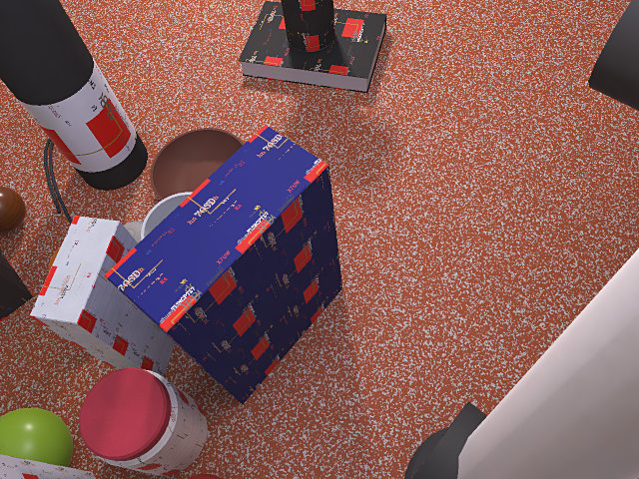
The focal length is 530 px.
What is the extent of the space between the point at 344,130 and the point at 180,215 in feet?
1.190

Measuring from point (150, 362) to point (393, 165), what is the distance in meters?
0.359

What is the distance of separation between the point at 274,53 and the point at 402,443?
0.516m

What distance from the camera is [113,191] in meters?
0.672

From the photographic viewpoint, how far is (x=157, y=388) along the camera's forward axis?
0.429 meters

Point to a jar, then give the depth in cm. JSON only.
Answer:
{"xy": [142, 422], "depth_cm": 41.8}

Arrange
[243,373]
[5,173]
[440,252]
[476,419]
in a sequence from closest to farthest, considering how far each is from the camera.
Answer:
[476,419] < [243,373] < [440,252] < [5,173]

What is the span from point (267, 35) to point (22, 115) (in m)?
0.360

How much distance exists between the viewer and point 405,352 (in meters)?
0.545

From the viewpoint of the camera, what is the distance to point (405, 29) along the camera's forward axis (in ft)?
2.509

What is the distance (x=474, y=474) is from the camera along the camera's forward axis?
1.091 feet

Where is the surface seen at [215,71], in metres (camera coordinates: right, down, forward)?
(-0.148, -0.238, 0.756)

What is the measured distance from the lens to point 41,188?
0.683m

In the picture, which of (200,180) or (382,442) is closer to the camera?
(382,442)

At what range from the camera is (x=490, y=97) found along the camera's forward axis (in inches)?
27.30

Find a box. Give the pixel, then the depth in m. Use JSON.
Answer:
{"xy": [97, 301], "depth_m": 0.412}

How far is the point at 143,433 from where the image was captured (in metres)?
0.414

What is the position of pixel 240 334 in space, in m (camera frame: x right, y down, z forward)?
(-0.064, 0.076, 0.428)

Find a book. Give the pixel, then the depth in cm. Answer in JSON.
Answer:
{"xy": [320, 66], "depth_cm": 70.6}

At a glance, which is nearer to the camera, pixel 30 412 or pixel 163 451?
pixel 163 451
